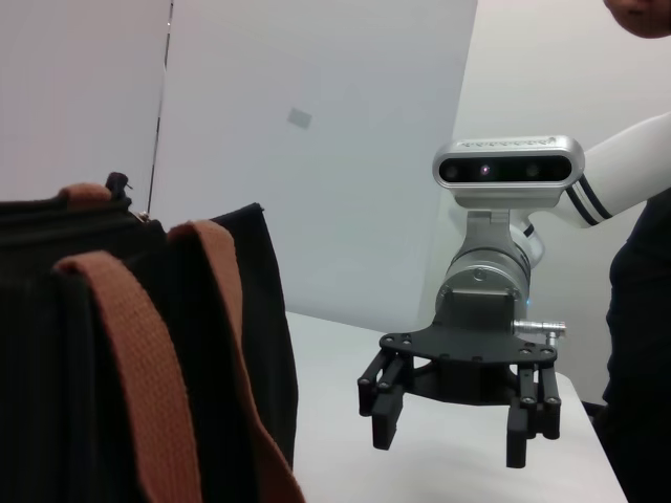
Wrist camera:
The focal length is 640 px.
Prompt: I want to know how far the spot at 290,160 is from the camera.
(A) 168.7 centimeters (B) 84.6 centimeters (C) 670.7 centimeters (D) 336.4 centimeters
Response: (B)

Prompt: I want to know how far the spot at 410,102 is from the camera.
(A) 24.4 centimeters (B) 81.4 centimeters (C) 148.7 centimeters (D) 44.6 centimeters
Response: (B)

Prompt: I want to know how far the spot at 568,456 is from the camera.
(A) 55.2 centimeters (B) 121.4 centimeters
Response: (A)

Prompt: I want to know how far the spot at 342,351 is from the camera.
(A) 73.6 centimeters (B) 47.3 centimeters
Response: (A)

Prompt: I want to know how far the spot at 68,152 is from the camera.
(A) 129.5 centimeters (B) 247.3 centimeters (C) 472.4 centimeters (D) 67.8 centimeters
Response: (D)

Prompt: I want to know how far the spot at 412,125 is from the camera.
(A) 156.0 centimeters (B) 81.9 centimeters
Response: (B)

